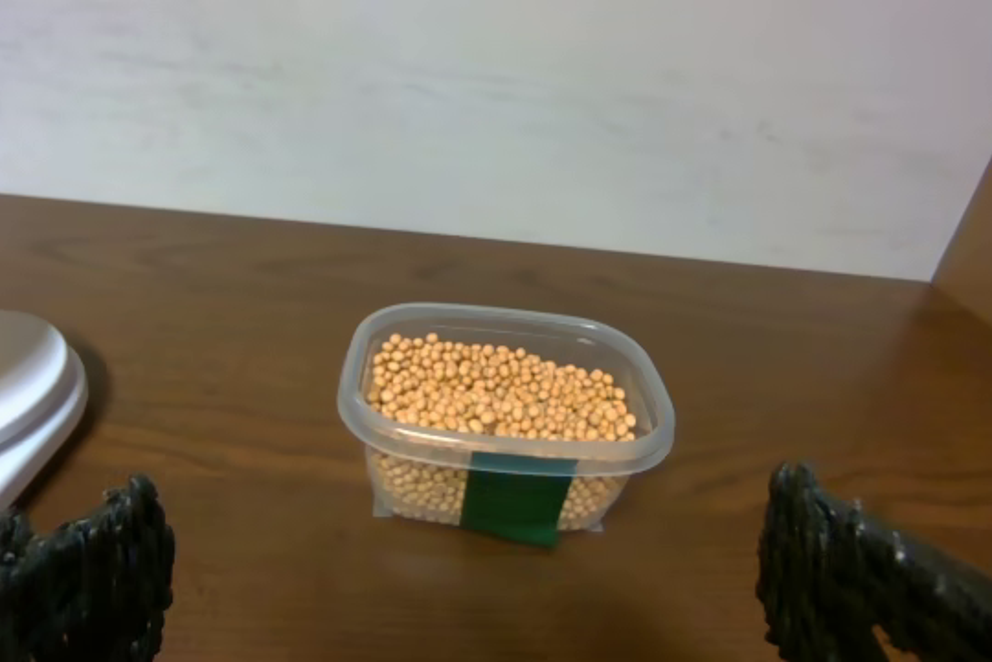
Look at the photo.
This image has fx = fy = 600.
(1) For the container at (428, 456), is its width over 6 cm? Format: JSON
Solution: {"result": true}
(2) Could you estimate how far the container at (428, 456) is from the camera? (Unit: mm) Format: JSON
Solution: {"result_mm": 255}
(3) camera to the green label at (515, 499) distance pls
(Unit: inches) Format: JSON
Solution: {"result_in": 10.8}
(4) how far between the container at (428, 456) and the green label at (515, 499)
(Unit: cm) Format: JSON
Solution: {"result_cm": 5.0}
